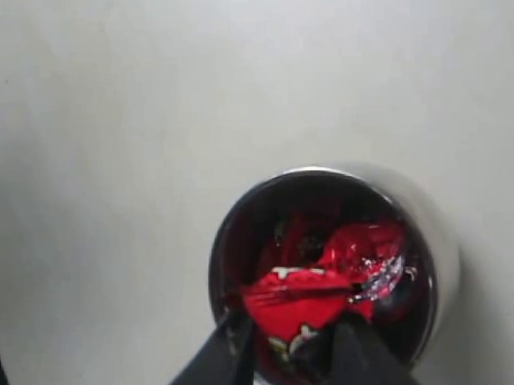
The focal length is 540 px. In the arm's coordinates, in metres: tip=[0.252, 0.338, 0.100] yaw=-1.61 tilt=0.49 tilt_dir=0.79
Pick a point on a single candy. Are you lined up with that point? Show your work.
Single candy: pixel (299, 294)
Spot straight below the gripper: (295, 350)
Error right in the picture ≈ 0.001 m
Error up in the picture ≈ 0.012 m
Picture right, in the arm's axes = (cos(yaw), sin(yaw)) = (cos(-1.61), sin(-1.61)) = (-0.039, -0.999)
Picture up, in the arm's axes = (-sin(yaw), cos(yaw)) = (0.999, -0.039)
Move = error right * picture right + error up * picture up = 0.001 * (-0.039, -0.999) + 0.012 * (0.999, -0.039) = (0.012, -0.001) m
Target = tip + move = (0.252, 0.338) + (0.012, -0.001) = (0.264, 0.337) m
Length of the move = sqrt(0.012^2 + (-0.001)^2) = 0.012 m
Lined up (within 0.02 m)? 0.012 < 0.02, so yes
